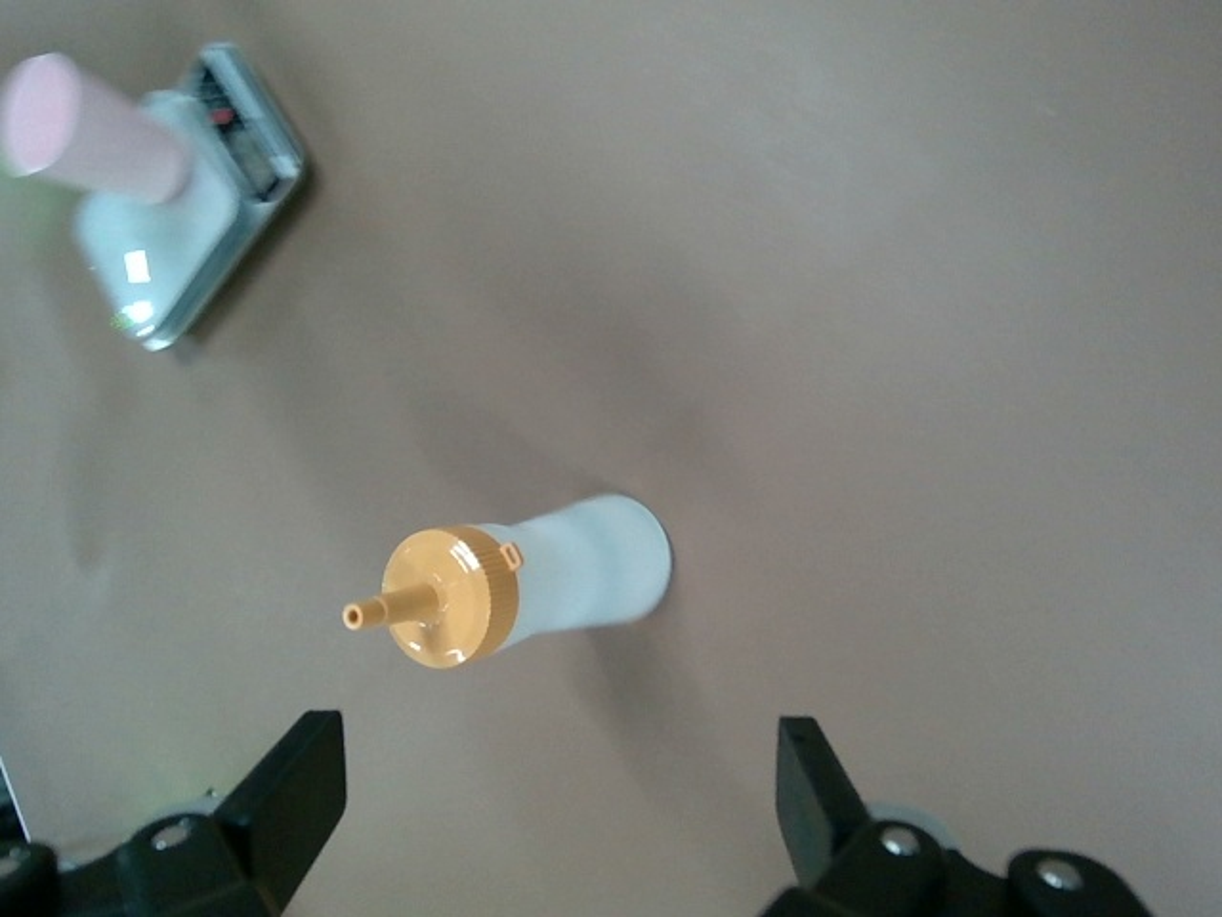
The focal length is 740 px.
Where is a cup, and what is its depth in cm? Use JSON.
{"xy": [88, 127], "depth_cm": 47.1}
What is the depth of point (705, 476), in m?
0.398
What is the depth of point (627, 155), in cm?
42.1
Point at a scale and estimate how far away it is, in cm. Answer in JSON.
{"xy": [193, 213], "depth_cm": 53.5}
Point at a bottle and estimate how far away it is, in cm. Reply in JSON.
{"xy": [526, 595], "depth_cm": 28.7}
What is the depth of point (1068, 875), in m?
0.094
